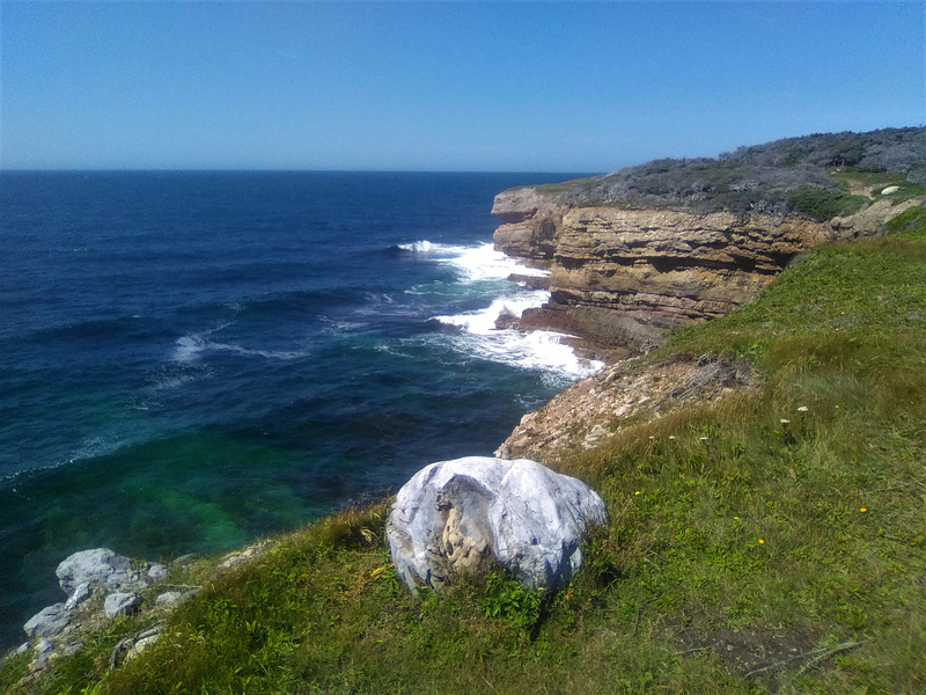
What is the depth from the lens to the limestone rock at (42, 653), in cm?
577.0
